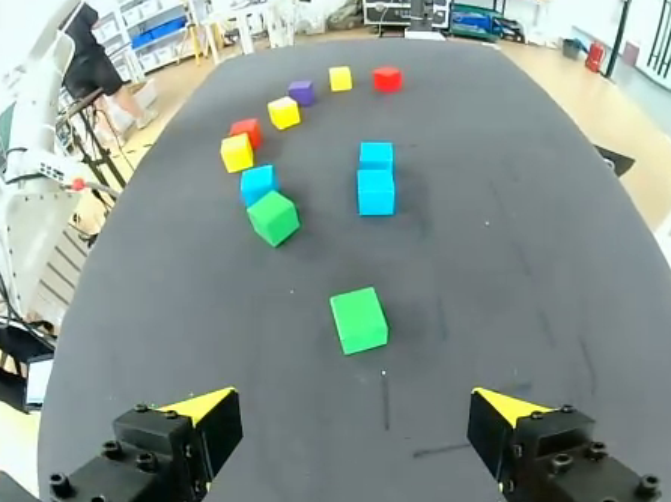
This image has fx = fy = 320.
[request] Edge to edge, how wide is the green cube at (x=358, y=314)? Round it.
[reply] 3 cm.
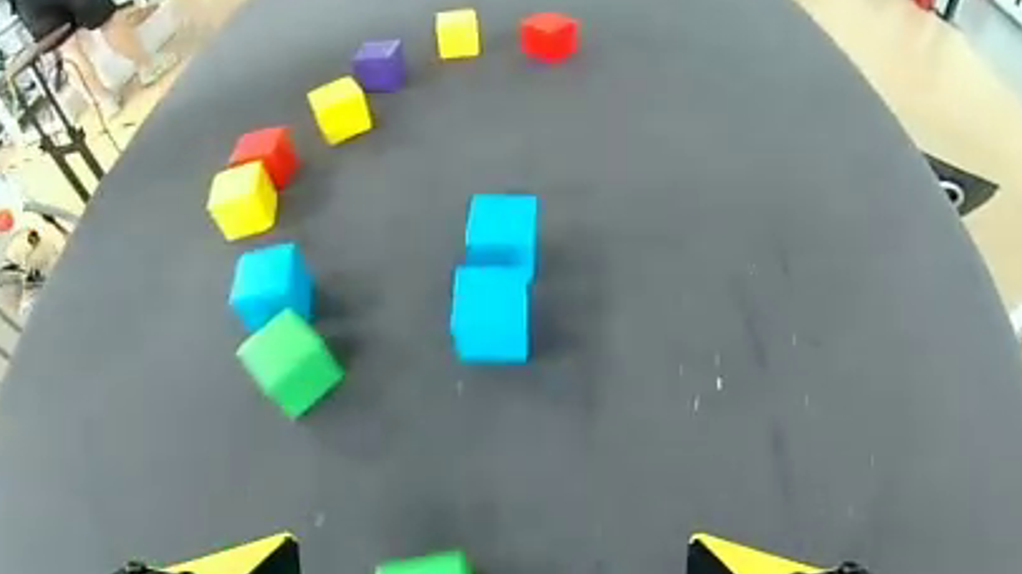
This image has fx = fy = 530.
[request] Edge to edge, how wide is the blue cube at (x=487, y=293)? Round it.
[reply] 3 cm.
